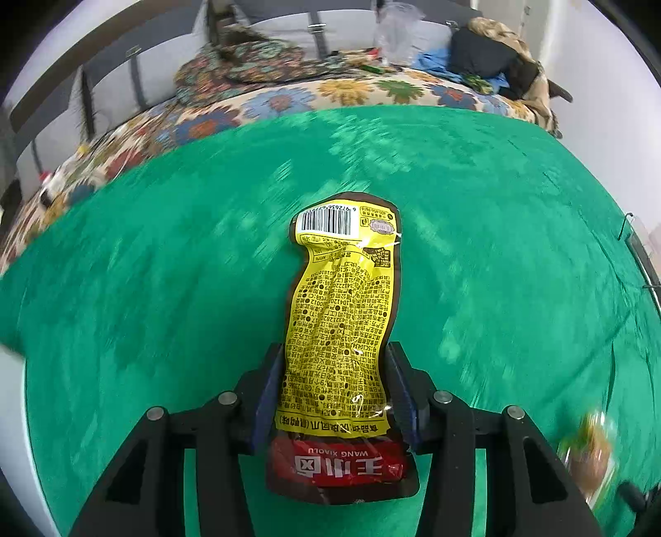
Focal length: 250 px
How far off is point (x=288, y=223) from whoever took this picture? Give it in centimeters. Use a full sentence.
Point (x=288, y=223) sits 16.8 centimeters from the camera.

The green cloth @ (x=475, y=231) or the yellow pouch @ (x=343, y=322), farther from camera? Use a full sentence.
Measured from the camera, the farther of the green cloth @ (x=475, y=231) and the yellow pouch @ (x=343, y=322) is the green cloth.

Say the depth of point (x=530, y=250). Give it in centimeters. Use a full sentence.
The range from the camera to point (x=530, y=250) is 15.8 centimeters.

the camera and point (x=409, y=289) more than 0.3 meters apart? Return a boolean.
false

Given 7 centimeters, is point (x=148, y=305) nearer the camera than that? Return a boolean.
false

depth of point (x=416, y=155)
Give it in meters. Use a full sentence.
The z-distance from the camera to point (x=416, y=155) is 0.211 meters.

